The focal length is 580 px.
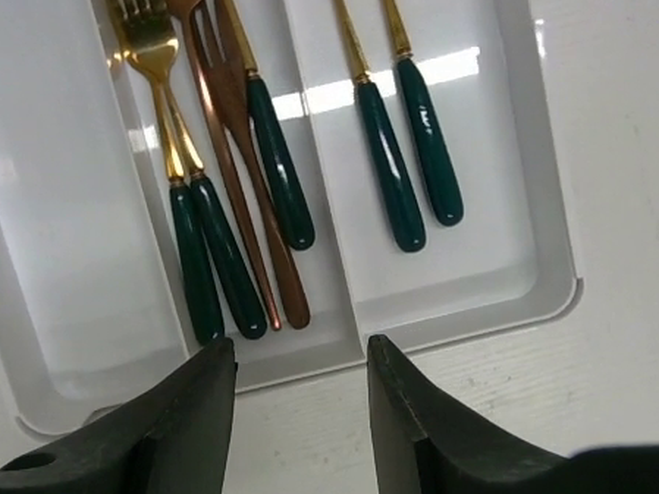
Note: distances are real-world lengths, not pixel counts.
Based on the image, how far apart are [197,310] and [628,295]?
228 mm

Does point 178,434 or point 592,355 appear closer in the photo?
point 178,434

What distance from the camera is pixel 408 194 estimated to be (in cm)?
28.0

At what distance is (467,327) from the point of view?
0.976 ft

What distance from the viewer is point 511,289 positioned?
303mm

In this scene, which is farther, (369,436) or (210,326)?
(369,436)

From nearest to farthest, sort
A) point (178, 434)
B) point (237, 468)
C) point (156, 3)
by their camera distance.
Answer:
point (178, 434) < point (156, 3) < point (237, 468)

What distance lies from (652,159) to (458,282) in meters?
0.119

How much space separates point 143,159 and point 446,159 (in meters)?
0.146

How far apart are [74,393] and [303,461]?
12.5 centimetres

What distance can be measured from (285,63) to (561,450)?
0.840 ft

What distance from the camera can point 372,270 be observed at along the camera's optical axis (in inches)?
11.60

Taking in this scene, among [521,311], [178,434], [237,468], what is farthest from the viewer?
[237,468]

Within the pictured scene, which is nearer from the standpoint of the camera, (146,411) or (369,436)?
(146,411)

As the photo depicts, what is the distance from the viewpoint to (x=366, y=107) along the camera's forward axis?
0.277 m

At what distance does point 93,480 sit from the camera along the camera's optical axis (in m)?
0.061

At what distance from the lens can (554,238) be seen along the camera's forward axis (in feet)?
0.922

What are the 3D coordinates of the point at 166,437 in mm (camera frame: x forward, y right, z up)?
(82, -24, -28)

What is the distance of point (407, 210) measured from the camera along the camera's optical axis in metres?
0.280

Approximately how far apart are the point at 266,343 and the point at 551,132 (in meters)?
0.167

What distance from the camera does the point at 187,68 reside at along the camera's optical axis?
27.3 cm

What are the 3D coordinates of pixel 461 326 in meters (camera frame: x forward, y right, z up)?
(0.299, 0.068, -0.041)

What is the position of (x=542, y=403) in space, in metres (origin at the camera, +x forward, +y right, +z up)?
(0.317, 0.117, -0.087)
